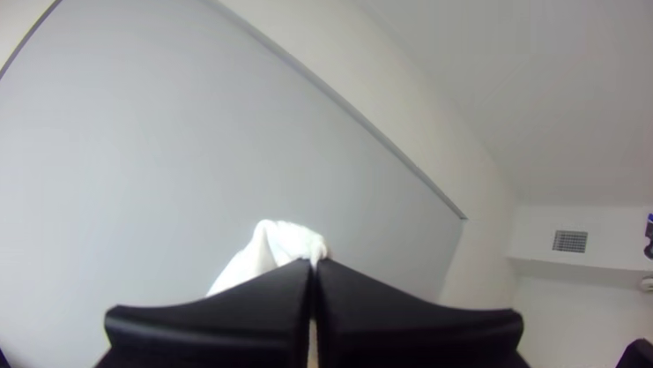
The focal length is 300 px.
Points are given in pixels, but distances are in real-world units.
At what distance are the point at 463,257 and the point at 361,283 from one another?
1558 millimetres

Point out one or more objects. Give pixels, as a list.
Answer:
- t-shirt (277,246)

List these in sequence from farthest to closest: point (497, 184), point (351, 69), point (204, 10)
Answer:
1. point (497, 184)
2. point (351, 69)
3. point (204, 10)

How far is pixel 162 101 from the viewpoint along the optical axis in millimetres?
747

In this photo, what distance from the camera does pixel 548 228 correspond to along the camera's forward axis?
5.100ft

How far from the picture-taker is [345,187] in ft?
3.439

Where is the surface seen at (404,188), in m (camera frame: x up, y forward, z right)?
(-0.018, 1.201, 0.316)

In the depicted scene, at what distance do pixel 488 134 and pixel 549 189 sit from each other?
0.588 meters

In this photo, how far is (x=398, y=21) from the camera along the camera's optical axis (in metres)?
1.107

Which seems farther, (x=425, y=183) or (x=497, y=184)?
(x=497, y=184)

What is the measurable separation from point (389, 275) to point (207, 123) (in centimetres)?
86.1

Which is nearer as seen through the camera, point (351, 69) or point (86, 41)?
point (86, 41)

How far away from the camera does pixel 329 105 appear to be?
1031 millimetres

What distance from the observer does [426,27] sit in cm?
107.0

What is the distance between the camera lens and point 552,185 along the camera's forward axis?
146.0 centimetres

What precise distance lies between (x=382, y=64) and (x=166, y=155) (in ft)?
2.914

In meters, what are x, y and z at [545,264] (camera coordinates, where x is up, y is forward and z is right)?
(-0.499, 1.509, 1.383)

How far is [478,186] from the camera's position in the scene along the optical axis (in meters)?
1.495
